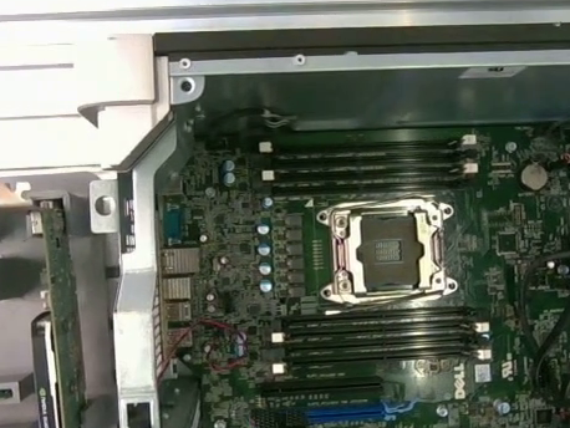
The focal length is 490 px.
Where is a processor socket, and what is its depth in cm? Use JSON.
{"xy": [387, 246], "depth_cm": 36.0}
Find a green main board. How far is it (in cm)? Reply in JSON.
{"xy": [503, 224], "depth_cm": 36.5}
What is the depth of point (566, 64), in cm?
22.1
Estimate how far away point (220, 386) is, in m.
0.358
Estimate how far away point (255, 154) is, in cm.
35.5
